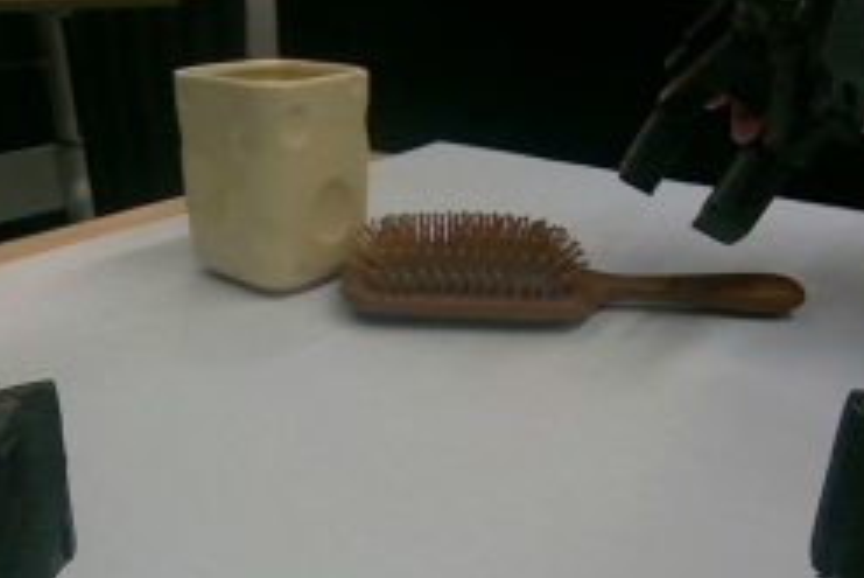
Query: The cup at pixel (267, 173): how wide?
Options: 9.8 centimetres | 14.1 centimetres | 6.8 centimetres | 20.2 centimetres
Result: 9.8 centimetres
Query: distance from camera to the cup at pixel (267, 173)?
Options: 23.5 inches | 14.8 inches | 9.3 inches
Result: 14.8 inches
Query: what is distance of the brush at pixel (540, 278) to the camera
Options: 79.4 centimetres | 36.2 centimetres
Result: 36.2 centimetres
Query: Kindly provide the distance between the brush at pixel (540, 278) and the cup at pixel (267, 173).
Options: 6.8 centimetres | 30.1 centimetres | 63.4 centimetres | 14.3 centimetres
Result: 14.3 centimetres
